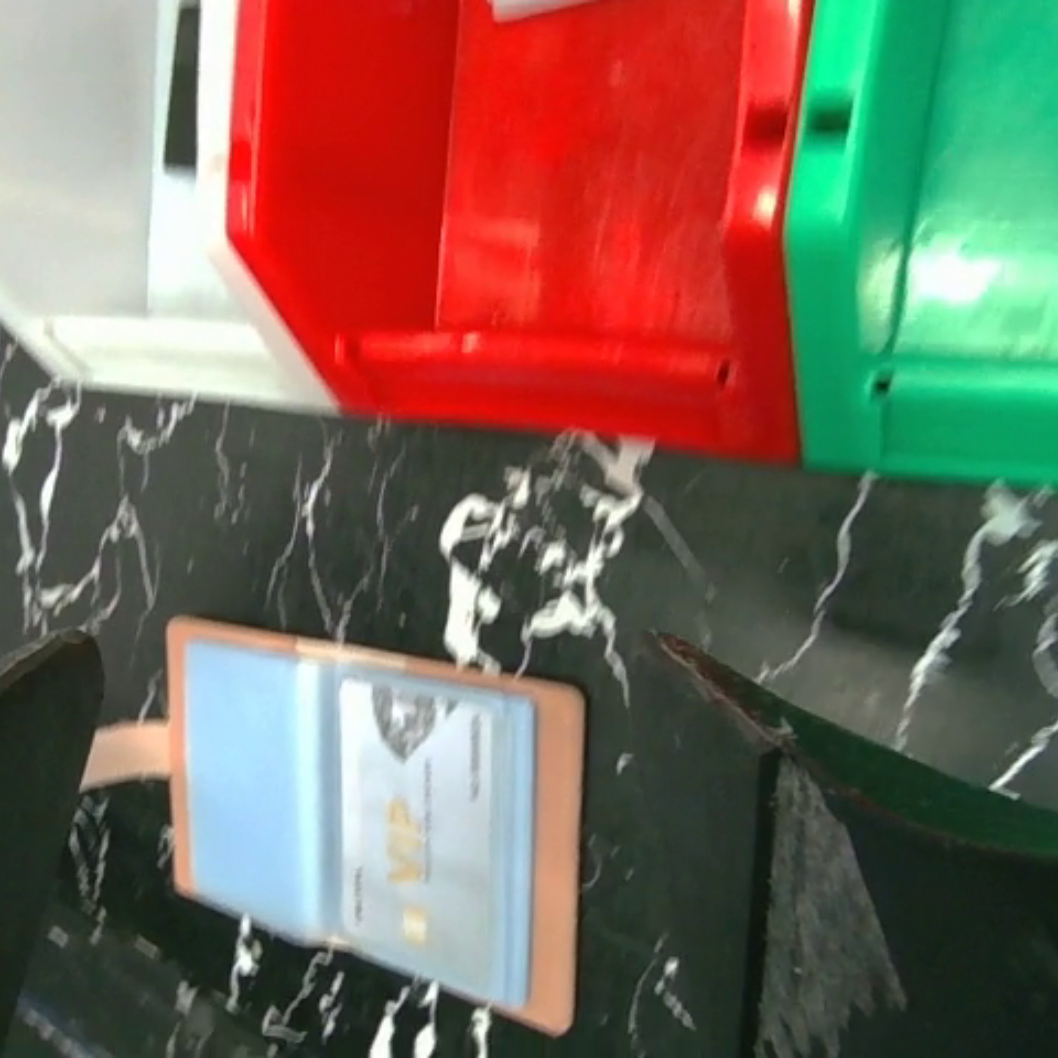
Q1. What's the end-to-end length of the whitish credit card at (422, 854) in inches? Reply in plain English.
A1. Lengthwise, the whitish credit card at (422, 854) comes in at around 3.6 inches.

